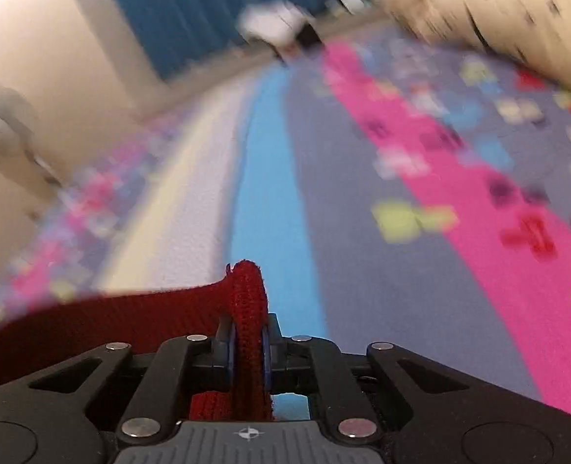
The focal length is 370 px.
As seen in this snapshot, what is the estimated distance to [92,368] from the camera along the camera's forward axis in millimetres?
77

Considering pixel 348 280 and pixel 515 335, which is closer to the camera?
pixel 515 335

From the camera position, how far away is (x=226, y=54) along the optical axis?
86.17 inches

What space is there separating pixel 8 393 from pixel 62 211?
1055 millimetres

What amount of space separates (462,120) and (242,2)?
6.824 feet

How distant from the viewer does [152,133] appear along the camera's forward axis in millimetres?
1209

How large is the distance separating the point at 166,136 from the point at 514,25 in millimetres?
957

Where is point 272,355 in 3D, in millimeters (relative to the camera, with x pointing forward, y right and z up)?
(95, -3, -33)

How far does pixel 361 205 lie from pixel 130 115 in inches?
69.72

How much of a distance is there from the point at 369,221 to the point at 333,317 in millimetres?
119

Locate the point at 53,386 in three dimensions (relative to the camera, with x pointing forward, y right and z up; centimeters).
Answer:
(6.7, -5.2, -3.6)

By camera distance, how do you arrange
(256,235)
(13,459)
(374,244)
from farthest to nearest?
(256,235)
(374,244)
(13,459)

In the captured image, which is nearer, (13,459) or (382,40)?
(13,459)

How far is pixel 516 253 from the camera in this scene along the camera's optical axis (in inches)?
9.67

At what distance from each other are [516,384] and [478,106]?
43.4cm

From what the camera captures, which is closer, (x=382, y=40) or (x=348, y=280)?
(x=348, y=280)

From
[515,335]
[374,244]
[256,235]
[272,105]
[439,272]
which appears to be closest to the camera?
[515,335]

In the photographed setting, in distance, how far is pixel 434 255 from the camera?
281 mm

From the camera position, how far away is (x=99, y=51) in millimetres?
1578

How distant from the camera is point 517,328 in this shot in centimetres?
19.7

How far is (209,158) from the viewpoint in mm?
710

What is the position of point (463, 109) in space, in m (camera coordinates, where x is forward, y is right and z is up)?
(0.480, 0.267, 0.179)

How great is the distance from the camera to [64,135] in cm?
173.7
